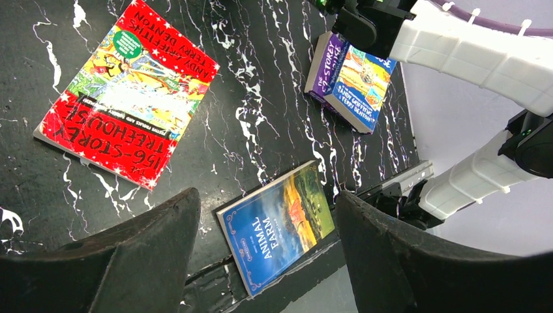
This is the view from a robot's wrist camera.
pixel column 403, row 289 depth ... 73 millimetres
depth of pixel column 317, row 143 ... 546 millimetres
farther from lens, pixel column 47, row 204 or pixel column 279, row 260 ... Pixel column 279, row 260
distance from pixel column 36, row 52 to pixel column 226, row 154 ... 248 millimetres
pixel column 36, row 52 distance to camera ... 295 millimetres
which nearer pixel column 226, row 154 vs pixel column 316, row 154 ... Pixel column 226, row 154
real distance pixel column 403, row 289 to pixel column 47, row 204 ... 351 millimetres
distance between pixel column 317, row 143 and pixel column 279, row 260 ... 227 millimetres
